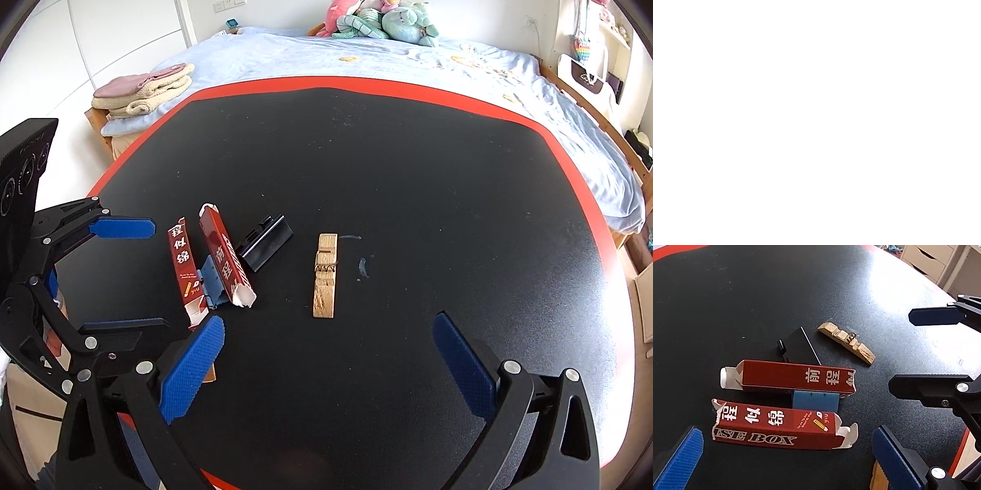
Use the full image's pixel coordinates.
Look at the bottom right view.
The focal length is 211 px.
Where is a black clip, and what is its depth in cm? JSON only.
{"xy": [797, 346], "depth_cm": 16.4}
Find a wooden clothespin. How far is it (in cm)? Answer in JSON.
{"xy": [846, 342], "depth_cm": 17.9}
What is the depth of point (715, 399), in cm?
12.7
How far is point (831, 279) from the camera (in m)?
0.257
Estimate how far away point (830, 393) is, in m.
0.140
